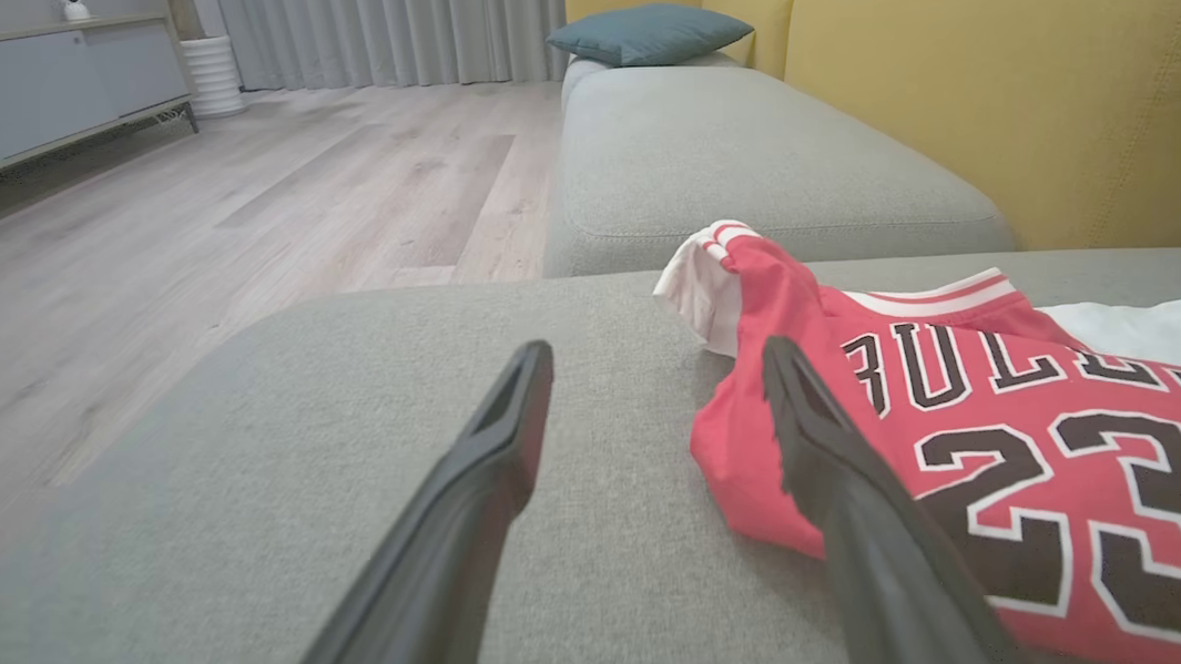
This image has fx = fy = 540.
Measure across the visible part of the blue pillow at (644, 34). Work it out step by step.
Real size: about 65.2 cm
Endpoints: (548, 38), (751, 31)
Size in pixels = sqrt((751 - 548)^2 + (38 - 31)^2) = 203 px
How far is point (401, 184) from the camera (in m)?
1.754
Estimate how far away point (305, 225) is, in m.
1.466
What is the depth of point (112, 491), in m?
0.255
